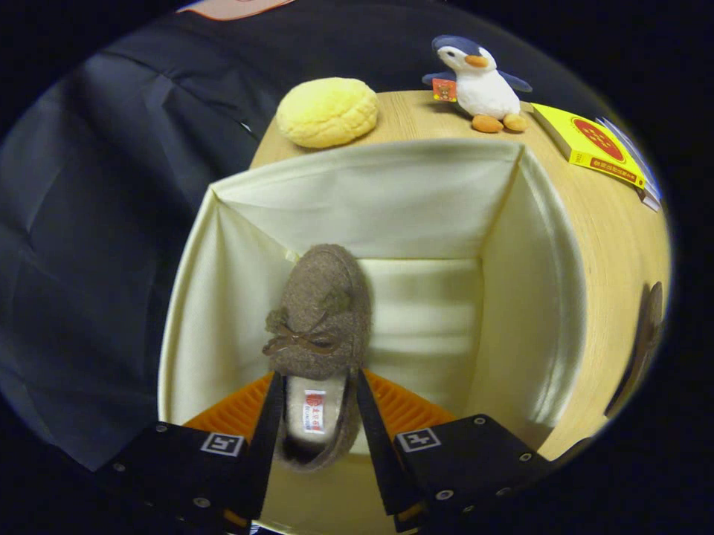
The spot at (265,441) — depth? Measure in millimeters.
About 67 millimeters.
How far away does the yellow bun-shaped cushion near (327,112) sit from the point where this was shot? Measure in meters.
0.268 meters from the camera.
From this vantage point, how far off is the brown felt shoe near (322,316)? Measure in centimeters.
Somewhere near 16.5 centimeters.
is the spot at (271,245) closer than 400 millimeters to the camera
Yes
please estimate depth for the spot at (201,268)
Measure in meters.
The spot at (201,268) sits about 0.144 meters away.
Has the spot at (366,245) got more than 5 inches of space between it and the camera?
Yes
